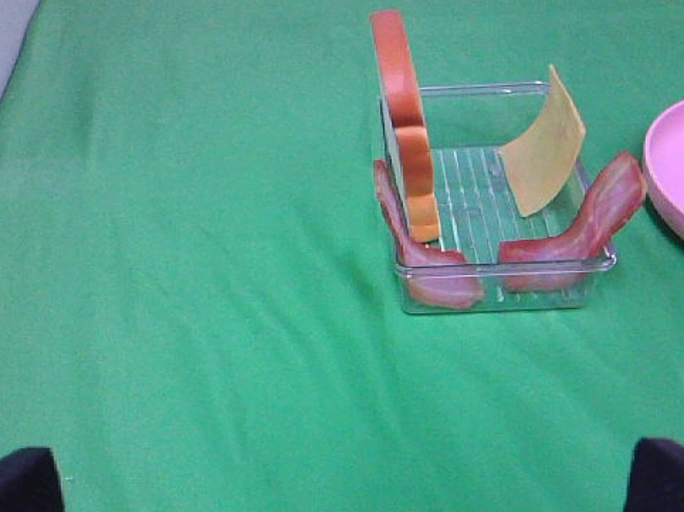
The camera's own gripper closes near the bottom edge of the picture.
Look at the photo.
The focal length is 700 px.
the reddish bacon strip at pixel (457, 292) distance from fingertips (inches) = 13.2
